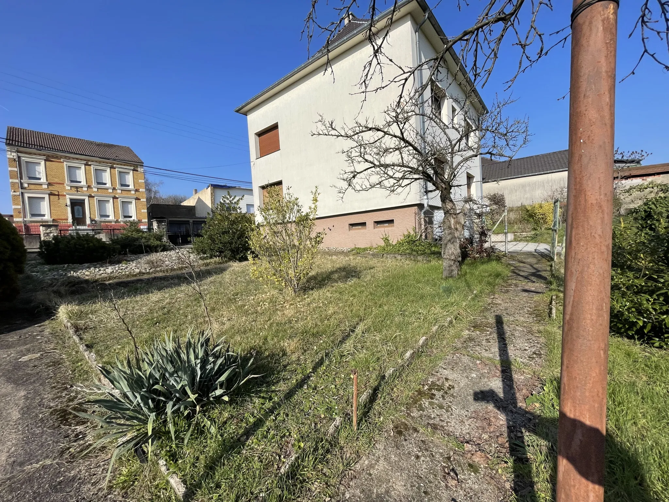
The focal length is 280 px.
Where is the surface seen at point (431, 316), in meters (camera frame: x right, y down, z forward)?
(1.42, 0.96, 4.07)

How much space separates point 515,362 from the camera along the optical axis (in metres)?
2.96

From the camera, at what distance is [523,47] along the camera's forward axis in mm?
2100

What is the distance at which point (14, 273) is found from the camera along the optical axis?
557 cm

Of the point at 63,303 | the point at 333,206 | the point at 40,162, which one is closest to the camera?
the point at 63,303

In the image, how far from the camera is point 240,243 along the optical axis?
12.1m

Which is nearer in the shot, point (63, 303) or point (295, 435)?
point (295, 435)

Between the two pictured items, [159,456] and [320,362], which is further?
[320,362]

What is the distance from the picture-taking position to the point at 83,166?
26297mm

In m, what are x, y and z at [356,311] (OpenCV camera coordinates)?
(0.35, 0.96, 4.41)

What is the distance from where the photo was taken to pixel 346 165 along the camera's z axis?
1235 centimetres

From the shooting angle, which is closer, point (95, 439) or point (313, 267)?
point (95, 439)

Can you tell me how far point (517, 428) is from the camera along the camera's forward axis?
208 centimetres

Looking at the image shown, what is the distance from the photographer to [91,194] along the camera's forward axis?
26.7 metres

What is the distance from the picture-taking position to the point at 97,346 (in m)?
3.85

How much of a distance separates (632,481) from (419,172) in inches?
214

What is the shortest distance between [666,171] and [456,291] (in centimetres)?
1963

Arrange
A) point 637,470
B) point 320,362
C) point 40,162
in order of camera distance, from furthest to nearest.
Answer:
point 40,162 > point 320,362 > point 637,470

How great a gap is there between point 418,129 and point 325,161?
15.1 ft

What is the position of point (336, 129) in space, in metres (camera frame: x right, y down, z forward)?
(0.04, -2.76, 6.37)

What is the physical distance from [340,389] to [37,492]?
6.95 ft

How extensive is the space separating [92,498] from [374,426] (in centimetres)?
185

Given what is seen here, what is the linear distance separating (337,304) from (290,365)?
1.95 m
